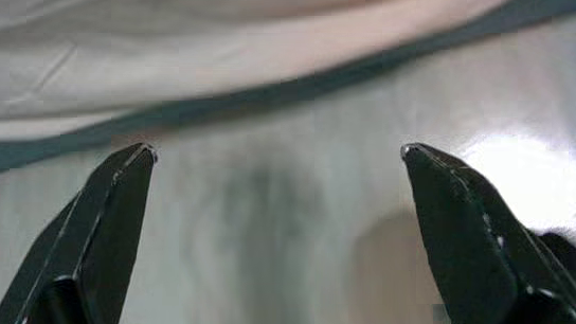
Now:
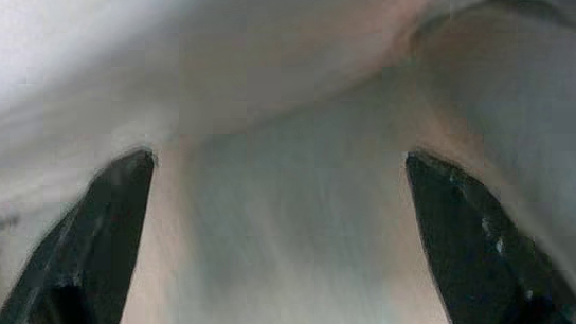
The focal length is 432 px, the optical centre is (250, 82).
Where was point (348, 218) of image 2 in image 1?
[304, 268]
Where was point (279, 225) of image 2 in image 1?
[231, 257]
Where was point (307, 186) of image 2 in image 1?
[269, 223]
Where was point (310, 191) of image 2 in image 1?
[272, 229]
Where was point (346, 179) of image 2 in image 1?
[311, 225]
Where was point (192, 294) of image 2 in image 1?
[124, 312]
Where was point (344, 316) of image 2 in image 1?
out of view
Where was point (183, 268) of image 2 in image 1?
hidden
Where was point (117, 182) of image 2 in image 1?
on the gripper
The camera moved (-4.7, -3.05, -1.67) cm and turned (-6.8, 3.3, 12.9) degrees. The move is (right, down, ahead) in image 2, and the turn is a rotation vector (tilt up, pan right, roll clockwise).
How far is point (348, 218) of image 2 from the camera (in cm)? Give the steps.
Same point in image 1: (304, 268)
Lens distortion: small
Without the rotation = (304, 268) rotated by (6.8, -3.3, -12.9) degrees = (310, 196)
Shift in x = 310 - 348 = -38 px
Pixels from centre = 310 - 250 = 60 px
Depth = (focal length · move right - pixels from centre · move ahead) / shift = (432 · (-4.7) - 60 · (-1.67)) / (-38) = (-2030.4 - (-100.2)) / (-38) = -1930.2 / (-38) = 50.8 cm
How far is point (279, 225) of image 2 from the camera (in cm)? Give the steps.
Same point in image 1: (231, 257)
Lens distortion: small
Without the rotation = (231, 257) rotated by (6.8, -3.3, -12.9) degrees = (240, 203)
Shift in x = 240 - 279 = -39 px
Pixels from centre = 240 - 250 = -10 px
Depth = (focal length · move right - pixels from centre · move ahead) / shift = (432 · (-4.7) - (-10) · (-1.67)) / (-39) = (-2030.4 - 16.7) / (-39) = -2047.1 / (-39) = 52.5 cm
